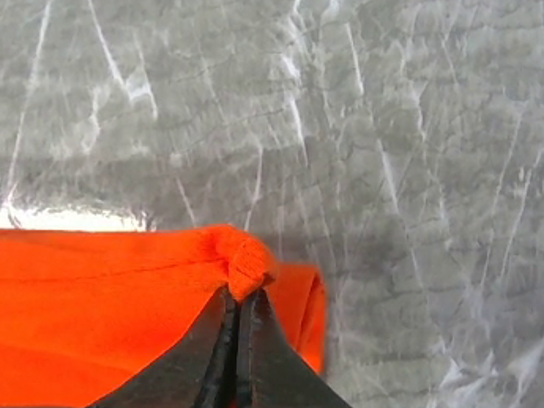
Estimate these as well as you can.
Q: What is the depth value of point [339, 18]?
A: It's 0.229 m away.
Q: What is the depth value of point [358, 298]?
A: It's 0.223 m away.
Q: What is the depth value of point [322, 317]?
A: It's 0.222 m away.
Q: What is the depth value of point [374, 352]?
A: It's 0.221 m away.
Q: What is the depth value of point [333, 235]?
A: It's 0.225 m away.
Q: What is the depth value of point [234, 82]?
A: It's 0.231 m away.
